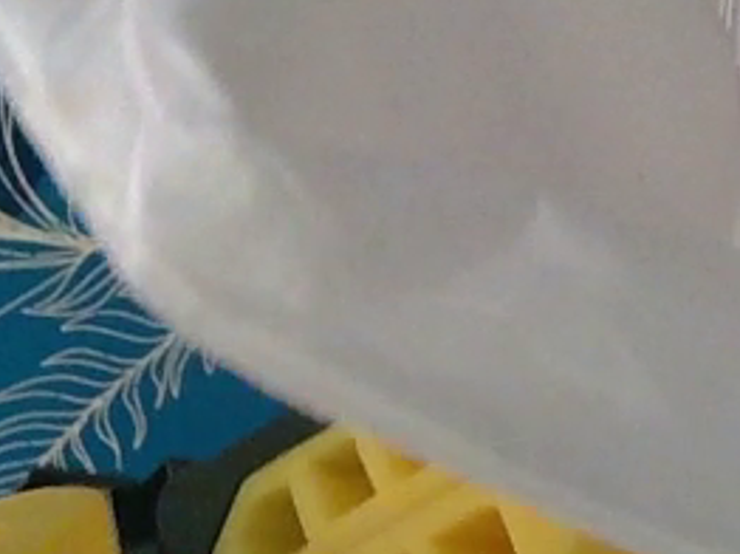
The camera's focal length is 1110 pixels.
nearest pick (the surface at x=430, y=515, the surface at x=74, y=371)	the surface at x=430, y=515
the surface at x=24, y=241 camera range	65.6 cm
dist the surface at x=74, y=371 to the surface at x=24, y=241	8.3 cm
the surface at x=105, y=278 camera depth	67.4 cm
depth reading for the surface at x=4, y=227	65.1 cm
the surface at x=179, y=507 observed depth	16.8 cm
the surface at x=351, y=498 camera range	15.9 cm
